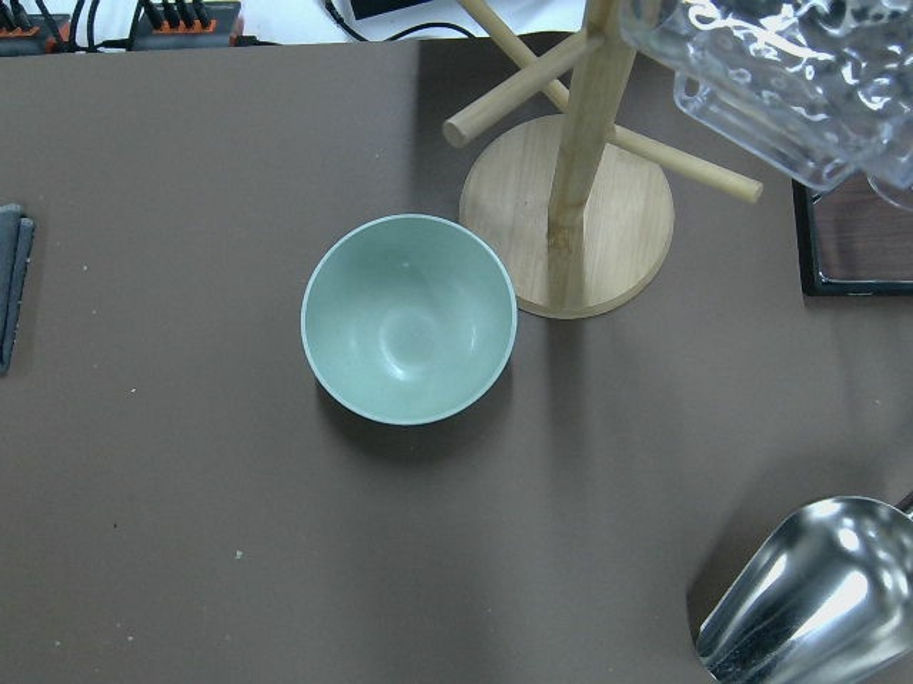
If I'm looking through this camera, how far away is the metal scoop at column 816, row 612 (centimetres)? It's roughly 40.0 cm from the lens.
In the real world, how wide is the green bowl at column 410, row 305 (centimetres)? Somewhere near 13.4 cm.
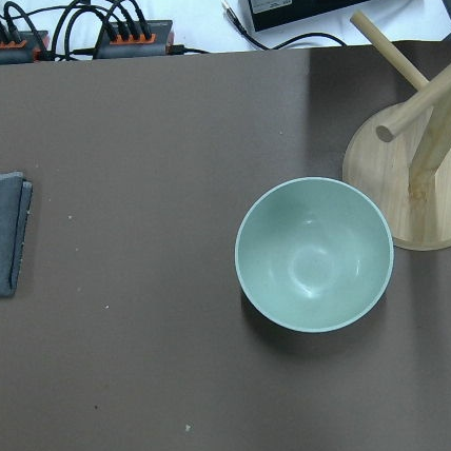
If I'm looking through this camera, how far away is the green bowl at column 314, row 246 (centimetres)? It's roughly 46.8 cm from the lens.
